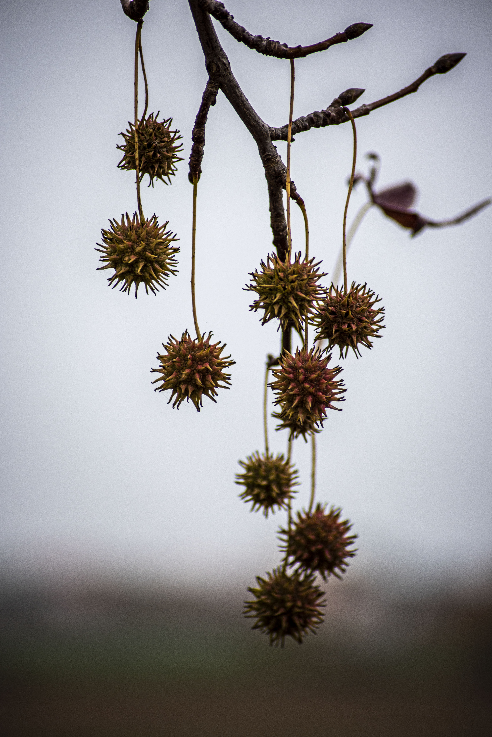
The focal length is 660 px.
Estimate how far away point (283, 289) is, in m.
0.23
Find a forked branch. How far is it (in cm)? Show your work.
Position in the image: (338, 102)
Edge pixels: (272, 139), (465, 55)
Apparent size = √((465 − 272)² + (139 − 55)²) = 210 px
Physical size ≈ 8.1 cm
Depth = focal length × physical size ÷ apparent size = 660 × 8.1 ÷ 210 = 25.5 cm
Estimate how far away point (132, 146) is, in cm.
24.5
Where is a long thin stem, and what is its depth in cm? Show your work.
Position in the image: (288, 159)
Edge pixels: (288, 255), (291, 59)
Apparent size = √((291 − 288)² + (255 − 59)²) = 196 px
Physical size ≈ 7.1 cm
Depth = focal length × physical size ÷ apparent size = 660 × 7.1 ÷ 196 = 23.9 cm
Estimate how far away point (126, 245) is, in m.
0.24
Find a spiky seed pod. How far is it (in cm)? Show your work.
Position in the image: (138, 253)
Edge pixels: (102, 228), (176, 273)
Apparent size = √((176 − 102)² + (273 − 228)²) = 87 px
Physical size ≈ 3.1 cm
Depth = focal length × physical size ÷ apparent size = 660 × 3.1 ÷ 87 = 23.5 cm
